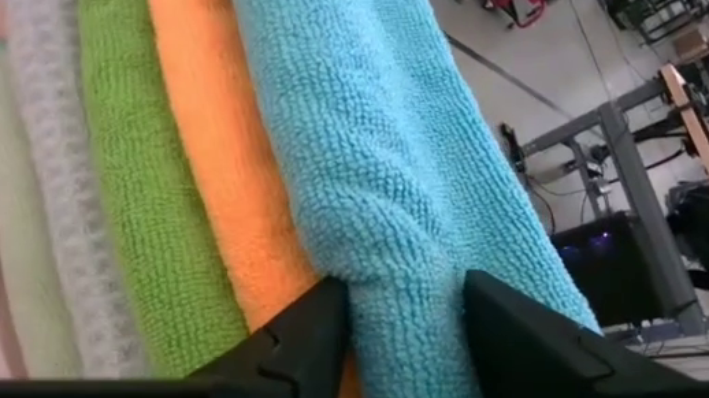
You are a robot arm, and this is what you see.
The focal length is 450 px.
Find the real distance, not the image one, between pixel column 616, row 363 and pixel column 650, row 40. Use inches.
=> 199.1 inches
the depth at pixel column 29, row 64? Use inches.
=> 5.6 inches
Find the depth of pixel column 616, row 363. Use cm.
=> 6.1 centimeters
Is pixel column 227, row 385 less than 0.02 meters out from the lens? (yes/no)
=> no
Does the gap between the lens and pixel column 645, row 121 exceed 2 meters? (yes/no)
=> yes
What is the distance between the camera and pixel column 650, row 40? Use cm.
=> 407.4 centimeters
